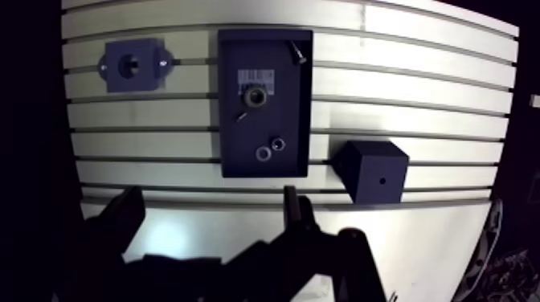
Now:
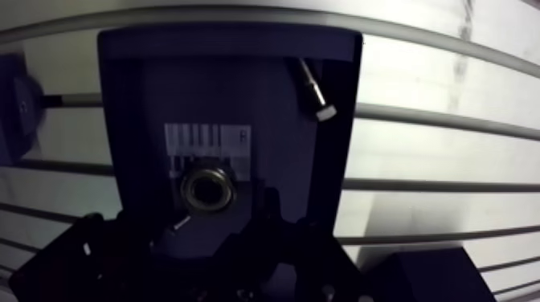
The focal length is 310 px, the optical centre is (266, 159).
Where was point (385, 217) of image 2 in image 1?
[338, 116]
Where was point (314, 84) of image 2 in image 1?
[297, 50]
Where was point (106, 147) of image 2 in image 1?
[206, 83]
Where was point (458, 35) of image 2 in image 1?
[359, 29]
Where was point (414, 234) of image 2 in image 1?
[357, 129]
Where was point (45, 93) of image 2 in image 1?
[174, 58]
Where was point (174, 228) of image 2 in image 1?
[239, 118]
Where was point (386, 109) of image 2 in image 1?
[330, 63]
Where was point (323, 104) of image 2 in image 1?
[301, 57]
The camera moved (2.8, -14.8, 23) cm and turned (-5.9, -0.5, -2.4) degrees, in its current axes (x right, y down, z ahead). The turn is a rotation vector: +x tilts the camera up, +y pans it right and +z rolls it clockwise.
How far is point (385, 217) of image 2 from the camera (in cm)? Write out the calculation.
In image 1: (338, 116)
Lens distortion: too large to triangulate
Depth ~ 21.0 cm
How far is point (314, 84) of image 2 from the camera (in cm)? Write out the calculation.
In image 1: (297, 50)
Lens distortion: too large to triangulate
Depth ~ 15.0 cm
